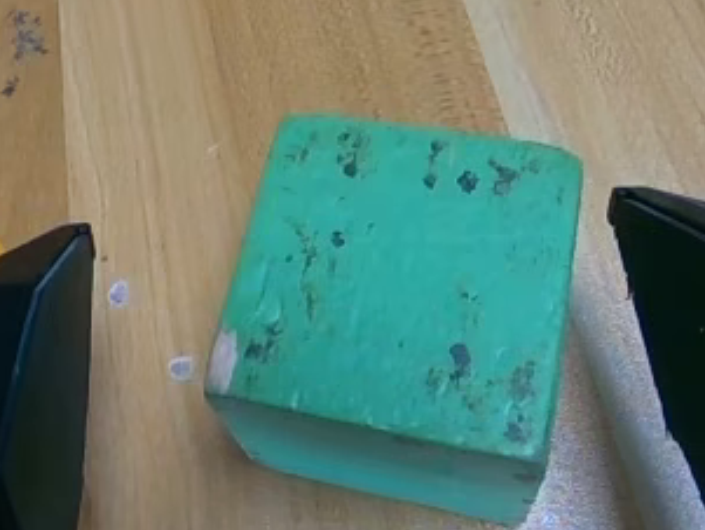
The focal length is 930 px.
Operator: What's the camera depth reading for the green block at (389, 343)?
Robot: ~10.6 centimeters
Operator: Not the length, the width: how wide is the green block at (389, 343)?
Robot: ~3.8 centimeters
